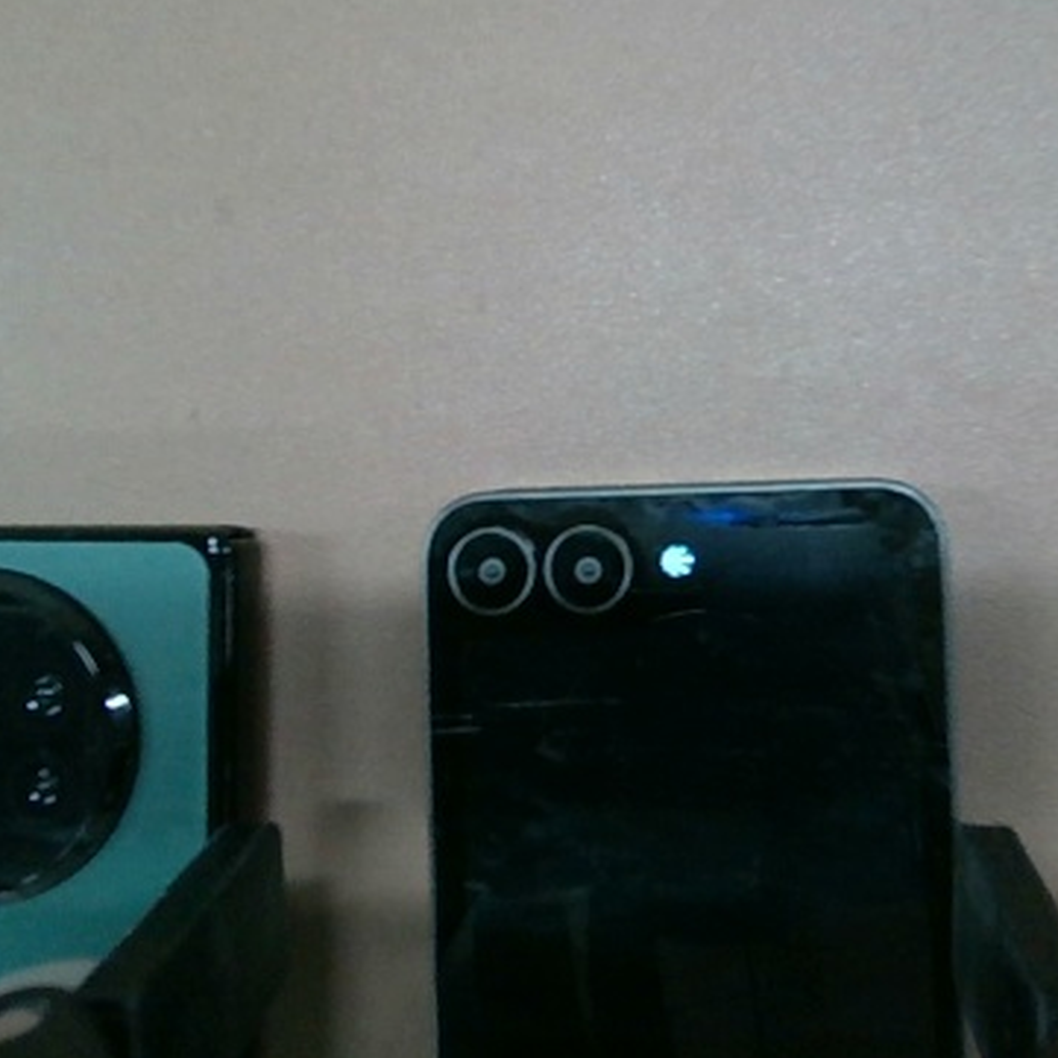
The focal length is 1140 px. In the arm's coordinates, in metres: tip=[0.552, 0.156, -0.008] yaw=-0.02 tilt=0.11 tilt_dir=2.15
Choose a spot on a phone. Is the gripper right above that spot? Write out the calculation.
Phone: pixel (693, 690)
Going straight down, the gripper lands at: (620, 852)
Error right in the image ~ 0.011 m
Error up in the image ~ 0.026 m
Image right, in the arm's axes = (cos(yaw), sin(yaw)) = (cos(-0.02), sin(-0.02)) = (1.000, -0.020)
Image up, in the arm's axes = (-sin(yaw), cos(yaw)) = (0.020, 1.000)
Move = error right * image right + error up * image up = 0.011 * (1.000, -0.020) + 0.026 * (0.020, 1.000) = (0.012, 0.026) m
New position = tip + move = (0.552, 0.156) + (0.012, 0.026) = (0.564, 0.182) m
Length of the move = sqrt(0.012**2 + 0.026**2) = 0.029 m
Lined up (within 0.02 m)? 0.029 >= 0.02, so no
